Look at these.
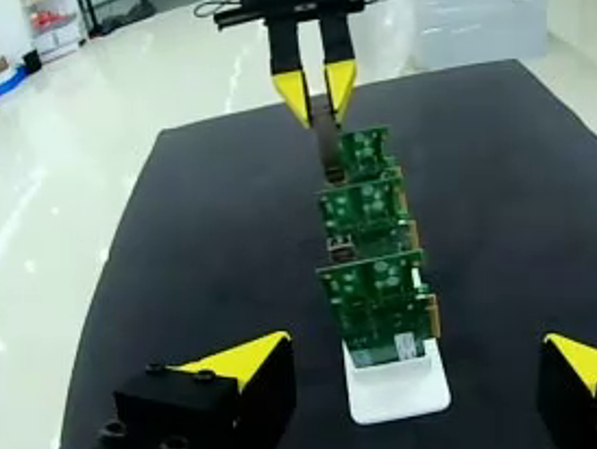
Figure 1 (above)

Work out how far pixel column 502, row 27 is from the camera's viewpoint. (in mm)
About 2243 mm from the camera.
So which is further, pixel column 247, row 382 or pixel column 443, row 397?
Pixel column 443, row 397 is farther.
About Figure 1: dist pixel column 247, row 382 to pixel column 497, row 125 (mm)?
~622 mm
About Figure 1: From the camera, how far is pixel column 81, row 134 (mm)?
3200 mm, roughly.
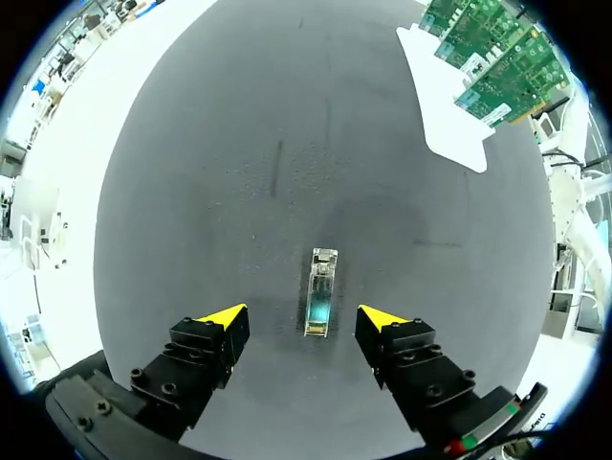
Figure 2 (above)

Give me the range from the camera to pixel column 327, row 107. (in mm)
It's roughly 135 mm from the lens.
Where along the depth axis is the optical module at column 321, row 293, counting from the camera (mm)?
About 117 mm.
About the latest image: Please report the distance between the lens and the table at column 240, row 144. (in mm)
Estimated at 130 mm.
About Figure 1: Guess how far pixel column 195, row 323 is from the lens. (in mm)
Roughly 474 mm from the viewpoint.
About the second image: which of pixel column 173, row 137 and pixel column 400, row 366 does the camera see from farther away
Pixel column 173, row 137 is further away.
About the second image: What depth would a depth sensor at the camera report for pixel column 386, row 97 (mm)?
140 mm.
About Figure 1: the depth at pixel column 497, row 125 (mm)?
Close to 607 mm.
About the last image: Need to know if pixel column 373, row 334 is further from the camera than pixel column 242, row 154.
no
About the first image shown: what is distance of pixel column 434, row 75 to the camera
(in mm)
I'd say 782 mm.
